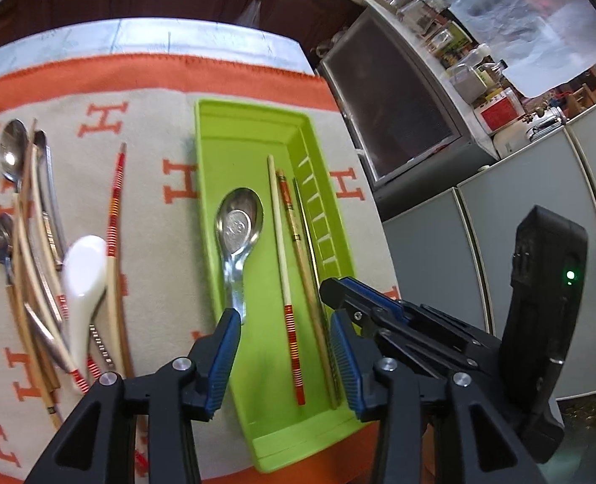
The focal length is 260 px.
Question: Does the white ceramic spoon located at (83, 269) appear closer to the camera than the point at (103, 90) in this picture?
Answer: yes

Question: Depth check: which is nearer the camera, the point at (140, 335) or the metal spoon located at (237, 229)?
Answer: point at (140, 335)

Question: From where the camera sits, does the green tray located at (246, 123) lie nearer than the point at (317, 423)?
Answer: no

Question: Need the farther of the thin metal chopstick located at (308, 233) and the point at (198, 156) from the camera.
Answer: thin metal chopstick located at (308, 233)

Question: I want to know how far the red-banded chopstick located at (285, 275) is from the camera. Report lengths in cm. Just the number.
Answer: 21

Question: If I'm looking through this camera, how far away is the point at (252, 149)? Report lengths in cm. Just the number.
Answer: 24

